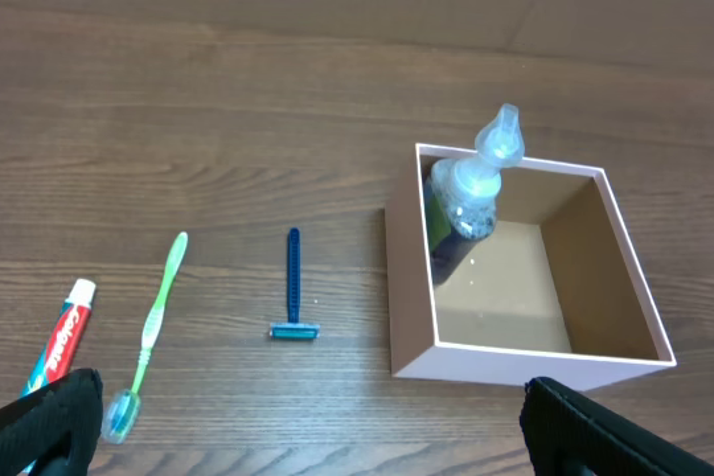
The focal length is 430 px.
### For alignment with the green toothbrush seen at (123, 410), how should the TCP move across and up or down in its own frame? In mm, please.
It's 147 millimeters to the left and 191 millimeters down.

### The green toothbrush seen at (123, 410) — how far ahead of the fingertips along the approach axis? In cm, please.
Looks like 16.6 centimeters.

